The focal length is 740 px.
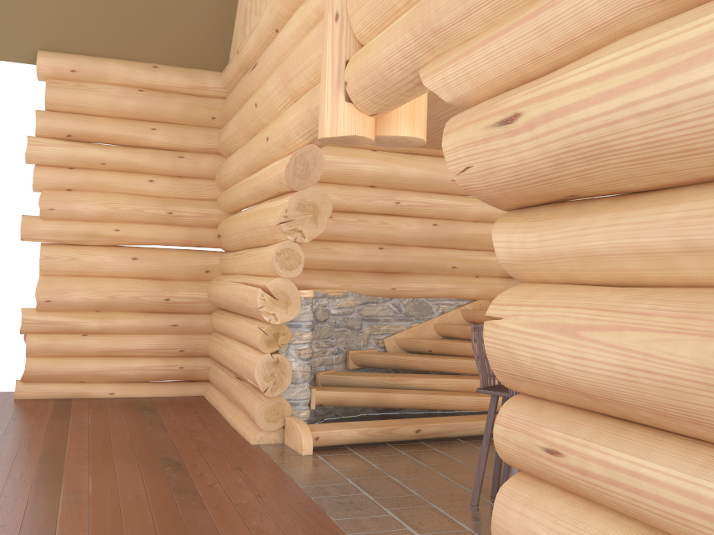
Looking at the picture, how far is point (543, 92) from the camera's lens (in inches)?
106

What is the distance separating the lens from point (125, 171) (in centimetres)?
970

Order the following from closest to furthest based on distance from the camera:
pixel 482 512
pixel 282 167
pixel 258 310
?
pixel 482 512 → pixel 282 167 → pixel 258 310

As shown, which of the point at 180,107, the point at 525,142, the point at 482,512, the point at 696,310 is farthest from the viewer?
the point at 180,107

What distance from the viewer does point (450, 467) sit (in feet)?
21.3

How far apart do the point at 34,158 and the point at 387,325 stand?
484 centimetres

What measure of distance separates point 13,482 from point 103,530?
1.41 meters

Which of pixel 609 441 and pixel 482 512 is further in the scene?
pixel 482 512

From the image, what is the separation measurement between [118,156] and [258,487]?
17.9 ft

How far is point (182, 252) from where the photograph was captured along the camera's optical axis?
10021 mm

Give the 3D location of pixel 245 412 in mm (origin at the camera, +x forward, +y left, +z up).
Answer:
(7765, 1168, -1528)

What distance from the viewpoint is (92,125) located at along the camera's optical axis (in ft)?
31.0

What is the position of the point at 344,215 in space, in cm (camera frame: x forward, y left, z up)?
(877, 15, 62)

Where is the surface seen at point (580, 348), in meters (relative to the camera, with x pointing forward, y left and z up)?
(2.44, -0.74, -0.27)

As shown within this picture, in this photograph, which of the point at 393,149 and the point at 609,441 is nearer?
the point at 609,441

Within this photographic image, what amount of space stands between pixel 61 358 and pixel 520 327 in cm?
804

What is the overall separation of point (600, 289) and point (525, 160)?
1.90 feet

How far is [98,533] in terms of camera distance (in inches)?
180

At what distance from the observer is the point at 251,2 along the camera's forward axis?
9.15m

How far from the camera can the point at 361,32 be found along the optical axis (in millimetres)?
4914

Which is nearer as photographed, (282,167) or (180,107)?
(282,167)

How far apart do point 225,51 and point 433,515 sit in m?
7.06

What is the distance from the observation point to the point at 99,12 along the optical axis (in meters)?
9.24
